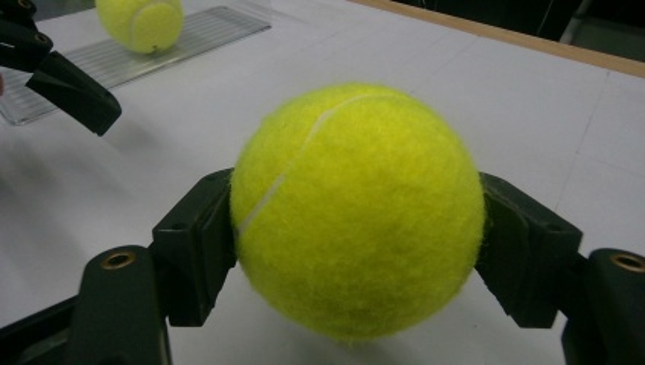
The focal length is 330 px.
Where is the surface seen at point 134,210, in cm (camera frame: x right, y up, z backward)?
(-9.9, -1.5, -17.4)

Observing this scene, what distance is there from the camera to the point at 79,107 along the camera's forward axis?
0.173m

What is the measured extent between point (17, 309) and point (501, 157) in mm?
261

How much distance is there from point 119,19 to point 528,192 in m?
0.315

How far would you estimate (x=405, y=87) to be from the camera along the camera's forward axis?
0.270m

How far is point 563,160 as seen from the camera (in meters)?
0.210

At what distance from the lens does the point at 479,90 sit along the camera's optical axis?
0.882 feet

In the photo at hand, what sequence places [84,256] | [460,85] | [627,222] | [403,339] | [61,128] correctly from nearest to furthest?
[403,339]
[84,256]
[627,222]
[61,128]
[460,85]

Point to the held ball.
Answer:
[358, 207]

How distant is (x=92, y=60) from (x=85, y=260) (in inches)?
8.45

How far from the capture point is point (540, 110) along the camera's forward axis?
0.249 m

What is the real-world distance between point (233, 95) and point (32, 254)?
6.30 inches

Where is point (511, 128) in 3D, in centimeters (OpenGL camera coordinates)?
(13.4, 3.8, -23.2)

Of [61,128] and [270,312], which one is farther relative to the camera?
[61,128]

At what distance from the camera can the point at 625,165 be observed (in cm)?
20.7

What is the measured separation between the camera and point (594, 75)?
0.953 ft

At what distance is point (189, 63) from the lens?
0.294 meters

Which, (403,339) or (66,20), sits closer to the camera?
(403,339)
